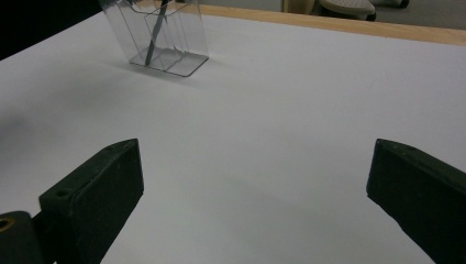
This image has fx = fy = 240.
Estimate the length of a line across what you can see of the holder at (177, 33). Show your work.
True span ≈ 13.7 cm
Edge pixels: (115, 38), (206, 38)
Apparent span = 206 - 115 = 91 px
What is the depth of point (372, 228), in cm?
17.2
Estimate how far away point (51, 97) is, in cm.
34.3
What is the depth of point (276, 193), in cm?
20.0
